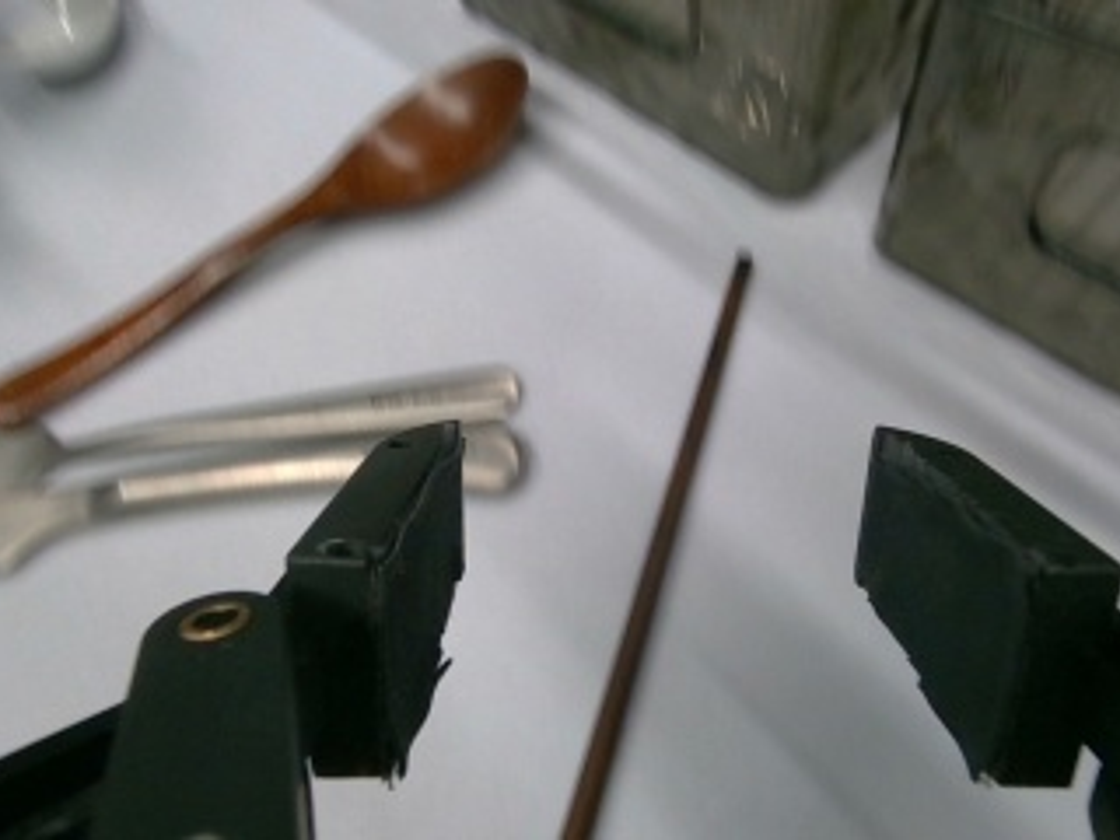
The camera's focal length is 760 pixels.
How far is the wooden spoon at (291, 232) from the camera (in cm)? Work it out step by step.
True span ≈ 17.8 cm
Endpoints: (2, 426), (526, 77)
Span in the image = √((526 − 2)² + (426 − 77)²) = 630 px
Depth = focal length × true span ÷ span in the image = 760 × 17.8 ÷ 630 = 21.5 cm
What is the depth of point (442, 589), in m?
0.089
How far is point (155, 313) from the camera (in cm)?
21.8
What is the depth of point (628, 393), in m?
0.191
